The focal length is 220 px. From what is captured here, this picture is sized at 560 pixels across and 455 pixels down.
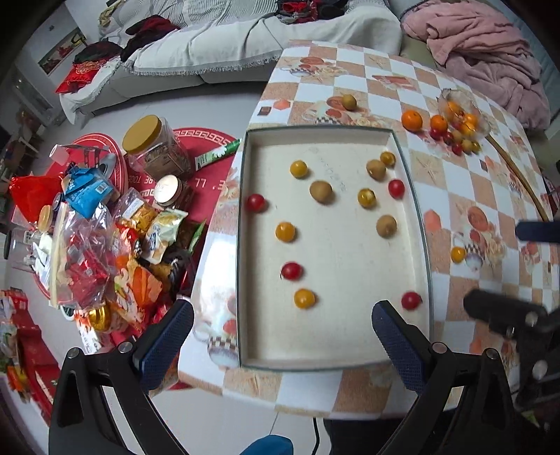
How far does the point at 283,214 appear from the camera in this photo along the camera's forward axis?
0.261 metres

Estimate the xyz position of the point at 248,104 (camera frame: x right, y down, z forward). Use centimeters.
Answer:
(-19.3, -77.1, 104.9)

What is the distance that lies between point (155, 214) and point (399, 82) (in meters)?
0.630

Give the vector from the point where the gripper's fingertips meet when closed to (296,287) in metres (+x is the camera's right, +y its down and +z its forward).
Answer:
(0.016, 0.019, 0.106)

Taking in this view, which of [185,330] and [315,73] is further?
[315,73]

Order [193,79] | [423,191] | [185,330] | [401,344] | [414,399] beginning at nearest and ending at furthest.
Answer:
1. [401,344]
2. [185,330]
3. [414,399]
4. [423,191]
5. [193,79]

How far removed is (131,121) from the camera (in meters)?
1.193

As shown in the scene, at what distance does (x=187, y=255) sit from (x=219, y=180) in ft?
0.737

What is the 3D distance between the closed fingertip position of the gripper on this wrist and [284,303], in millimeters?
109

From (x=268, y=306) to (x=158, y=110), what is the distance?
162.8 cm

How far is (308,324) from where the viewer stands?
0.737 feet

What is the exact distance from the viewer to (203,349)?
226 mm

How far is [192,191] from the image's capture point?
0.497 metres

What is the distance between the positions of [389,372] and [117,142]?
187.7 cm

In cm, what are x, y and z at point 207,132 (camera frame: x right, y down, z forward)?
(-22.6, -32.5, 57.0)

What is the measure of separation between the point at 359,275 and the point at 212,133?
56.9cm

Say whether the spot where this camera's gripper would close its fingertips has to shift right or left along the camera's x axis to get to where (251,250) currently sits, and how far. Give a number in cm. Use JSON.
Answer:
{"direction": "left", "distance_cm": 3.5}

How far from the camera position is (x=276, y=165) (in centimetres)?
28.2

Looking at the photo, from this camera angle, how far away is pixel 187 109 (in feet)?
3.644

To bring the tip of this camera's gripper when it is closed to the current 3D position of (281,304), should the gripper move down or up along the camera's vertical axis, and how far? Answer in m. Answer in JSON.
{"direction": "down", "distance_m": 0.038}

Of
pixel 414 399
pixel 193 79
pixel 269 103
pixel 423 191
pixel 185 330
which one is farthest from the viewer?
pixel 193 79

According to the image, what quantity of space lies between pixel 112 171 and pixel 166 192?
0.266 m

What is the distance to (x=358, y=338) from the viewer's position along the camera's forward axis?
0.707 feet

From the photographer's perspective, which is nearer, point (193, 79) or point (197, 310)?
point (197, 310)

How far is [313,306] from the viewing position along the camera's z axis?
230mm

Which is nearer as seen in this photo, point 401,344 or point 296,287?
point 401,344

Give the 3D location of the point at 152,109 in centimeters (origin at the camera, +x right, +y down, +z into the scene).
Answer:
(-96.6, -97.3, 118.1)
